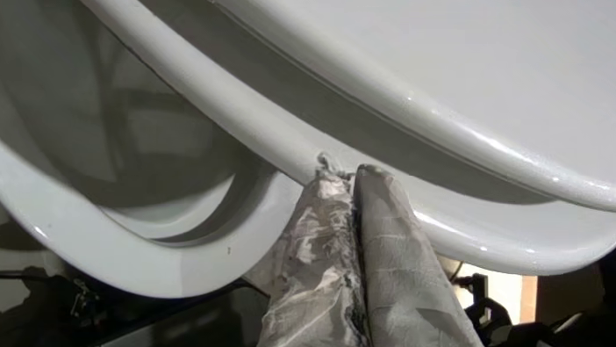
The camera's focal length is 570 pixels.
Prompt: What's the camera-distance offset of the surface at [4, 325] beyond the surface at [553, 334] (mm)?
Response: about 145 mm

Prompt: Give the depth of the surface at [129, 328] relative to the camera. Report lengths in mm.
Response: about 639 mm

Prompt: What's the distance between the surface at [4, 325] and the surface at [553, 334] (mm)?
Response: about 709 mm

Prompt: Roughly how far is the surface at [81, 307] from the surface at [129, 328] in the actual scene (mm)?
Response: about 82 mm

